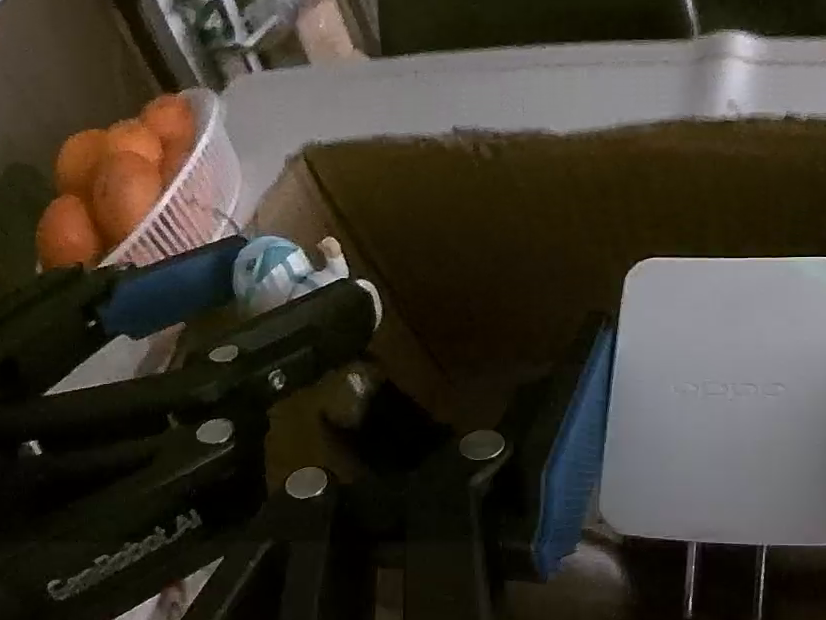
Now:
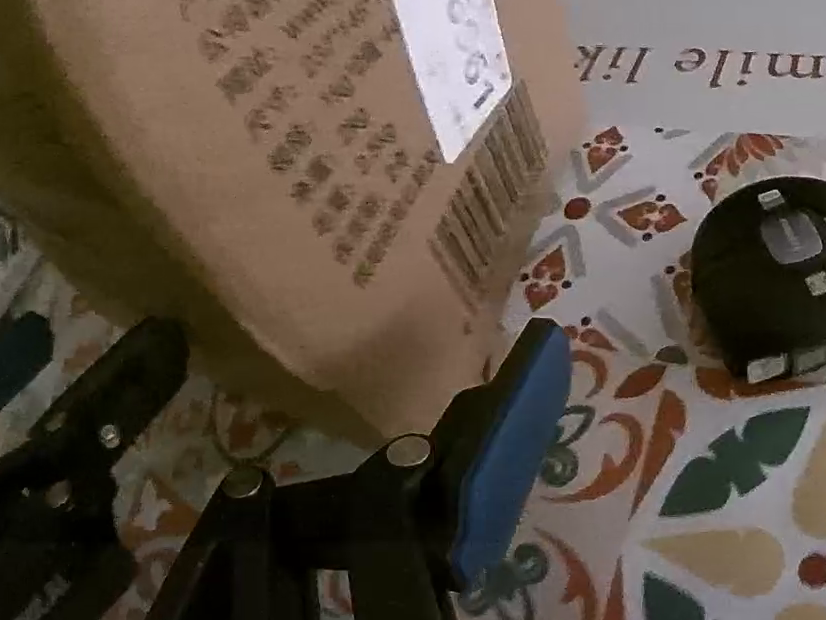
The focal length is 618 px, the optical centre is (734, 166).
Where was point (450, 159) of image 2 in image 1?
out of view
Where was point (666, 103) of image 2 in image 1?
out of view
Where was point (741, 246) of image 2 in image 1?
out of view
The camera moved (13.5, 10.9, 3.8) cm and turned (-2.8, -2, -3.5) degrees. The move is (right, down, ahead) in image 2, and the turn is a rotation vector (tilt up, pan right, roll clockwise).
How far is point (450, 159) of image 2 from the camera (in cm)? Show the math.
Same point in image 1: out of view, so can't triangulate
Depth by eye: about 13.7 cm
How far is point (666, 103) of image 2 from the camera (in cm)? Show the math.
Same point in image 1: out of view, so can't triangulate
Depth by eye: about 23.8 cm
